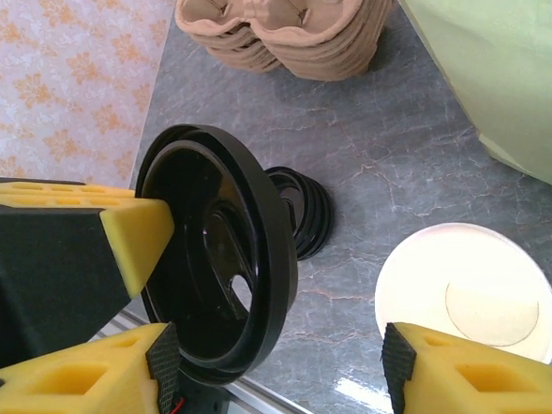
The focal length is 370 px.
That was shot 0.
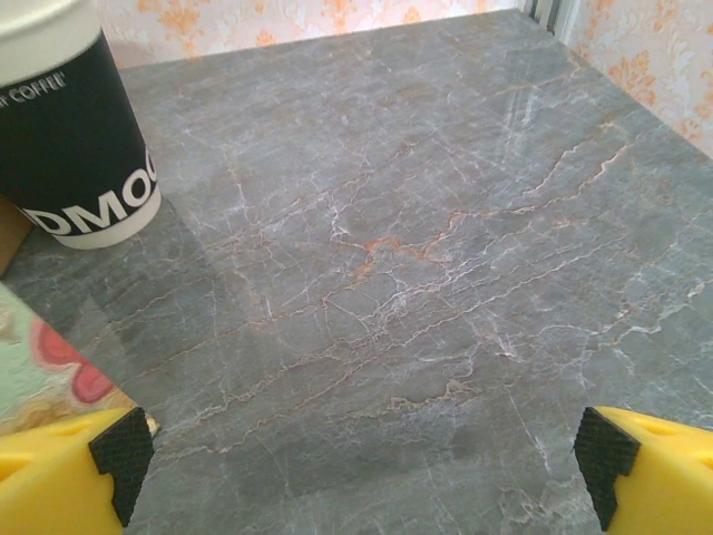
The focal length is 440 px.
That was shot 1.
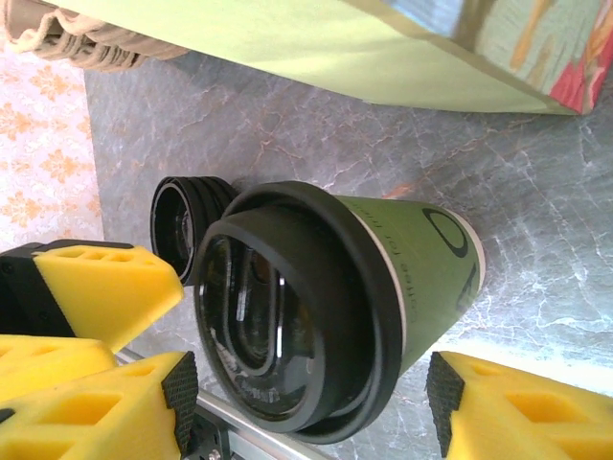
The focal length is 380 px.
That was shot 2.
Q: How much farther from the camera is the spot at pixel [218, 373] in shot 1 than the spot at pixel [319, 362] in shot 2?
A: 83 millimeters
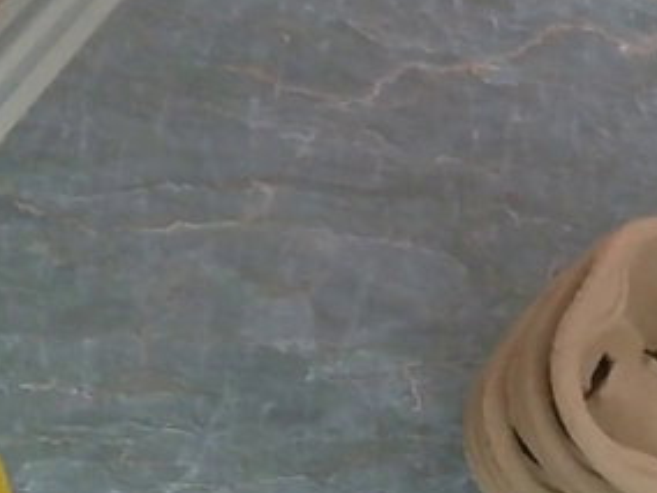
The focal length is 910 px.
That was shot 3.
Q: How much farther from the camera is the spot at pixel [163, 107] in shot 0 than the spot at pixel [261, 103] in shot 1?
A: 305 millimeters
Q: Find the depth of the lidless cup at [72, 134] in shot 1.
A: around 180 millimeters
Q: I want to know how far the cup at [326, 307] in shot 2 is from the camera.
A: around 98 millimeters
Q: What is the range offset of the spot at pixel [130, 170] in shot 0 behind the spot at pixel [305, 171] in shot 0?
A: around 323 millimeters
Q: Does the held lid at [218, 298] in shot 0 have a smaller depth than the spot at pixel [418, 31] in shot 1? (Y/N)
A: Y
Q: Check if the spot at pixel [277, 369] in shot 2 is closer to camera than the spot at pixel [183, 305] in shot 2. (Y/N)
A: Y
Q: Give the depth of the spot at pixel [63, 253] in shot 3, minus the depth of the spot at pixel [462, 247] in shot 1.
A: 208 millimeters
